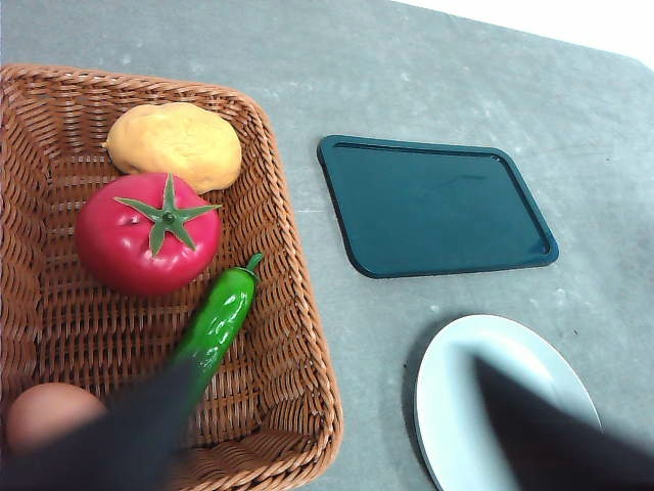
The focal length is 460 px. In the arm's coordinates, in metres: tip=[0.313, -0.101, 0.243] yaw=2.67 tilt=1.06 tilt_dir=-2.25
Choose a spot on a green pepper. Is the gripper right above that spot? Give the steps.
Green pepper: pixel (217, 321)
Spot straight below the gripper: (233, 480)
Error right in the picture ≈ -0.020 m
Error up in the picture ≈ 0.095 m
Picture right, in the arm's axes = (cos(yaw), sin(yaw)) = (cos(2.67), sin(2.67)) = (-0.891, 0.454)
Picture up, in the arm's axes = (-sin(yaw), cos(yaw)) = (-0.454, -0.891)
Move = error right · picture right + error up · picture up = -0.020 · (-0.891, 0.454) + 0.095 · (-0.454, -0.891) = (-0.025, -0.094) m
Goal = tip + move = (0.313, -0.101) + (-0.025, -0.094) = (0.288, -0.195) m
Distance to move = √((-0.025)² + (-0.094)²) = 0.097 m
Lined up (within 0.02 m)? 0.097 ≥ 0.02, so no
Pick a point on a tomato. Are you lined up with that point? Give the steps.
Tomato: pixel (149, 236)
Spot straight below the gripper: (233, 480)
Error right in the picture ≈ -0.070 m
Error up in the picture ≈ 0.119 m
Picture right, in the arm's axes = (cos(yaw), sin(yaw)) = (cos(2.67), sin(2.67)) = (-0.891, 0.454)
Picture up, in the arm's axes = (-sin(yaw), cos(yaw)) = (-0.454, -0.891)
Move = error right · picture right + error up · picture up = -0.070 · (-0.891, 0.454) + 0.119 · (-0.454, -0.891) = (0.008, -0.138) m
Goal = tip + move = (0.313, -0.101) + (0.008, -0.138) = (0.321, -0.239) m
Distance to move = √(0.008² + (-0.138)²) = 0.138 m
Lined up (within 0.02 m)? 0.138 ≥ 0.02, so no
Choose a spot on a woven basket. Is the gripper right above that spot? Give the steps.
Woven basket: pixel (297, 306)
Spot straight below the gripper: (233, 480)
Error right in the picture ≈ 0.028 m
Error up in the picture ≈ 0.106 m
Picture right, in the arm's axes = (cos(yaw), sin(yaw)) = (cos(2.67), sin(2.67)) = (-0.891, 0.454)
Picture up, in the arm's axes = (-sin(yaw), cos(yaw)) = (-0.454, -0.891)
Move = error right · picture right + error up · picture up = 0.028 · (-0.891, 0.454) + 0.106 · (-0.454, -0.891) = (-0.073, -0.082) m
Goal = tip + move = (0.313, -0.101) + (-0.073, -0.082) = (0.240, -0.183) m
Distance to move = √((-0.073)² + (-0.082)²) = 0.110 m
Lined up (within 0.02 m)? 0.110 ≥ 0.02, so no
